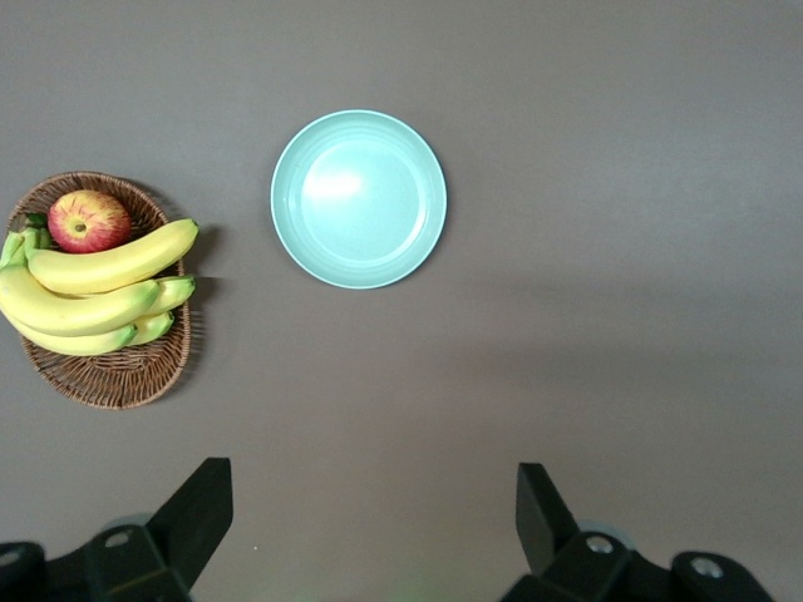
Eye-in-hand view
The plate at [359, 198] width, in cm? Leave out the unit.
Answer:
19.9
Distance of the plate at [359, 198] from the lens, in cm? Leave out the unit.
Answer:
56.7
